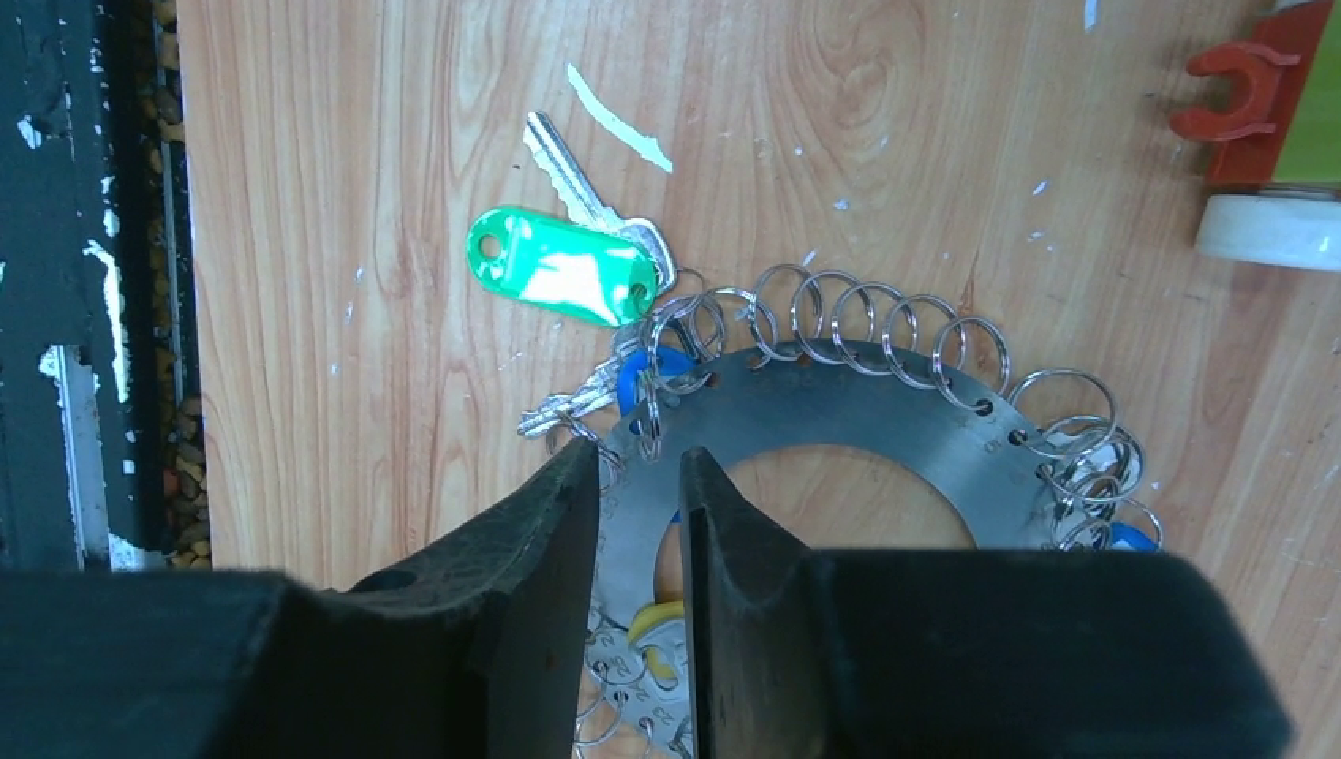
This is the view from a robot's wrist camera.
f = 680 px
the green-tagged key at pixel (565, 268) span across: 21 mm.
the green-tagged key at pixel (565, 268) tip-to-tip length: 48 mm.
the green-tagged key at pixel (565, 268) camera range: 168 mm.
